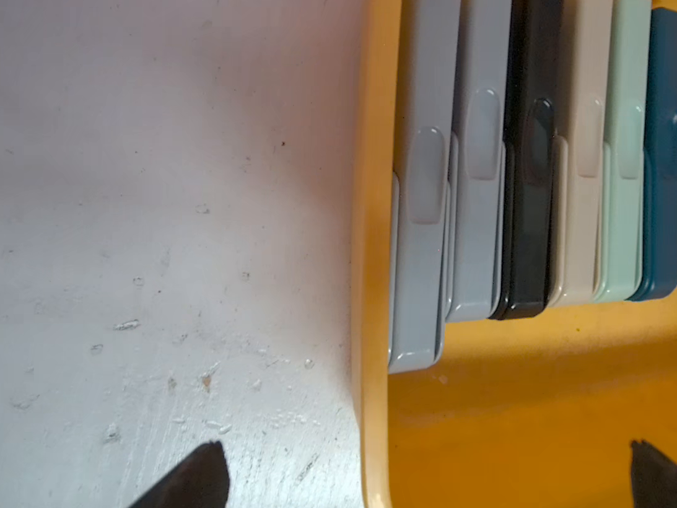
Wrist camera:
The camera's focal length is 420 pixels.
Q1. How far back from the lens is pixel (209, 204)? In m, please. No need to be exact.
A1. 0.17 meters.

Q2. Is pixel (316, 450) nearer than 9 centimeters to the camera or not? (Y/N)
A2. N.

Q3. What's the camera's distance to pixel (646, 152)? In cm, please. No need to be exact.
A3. 18 centimeters.

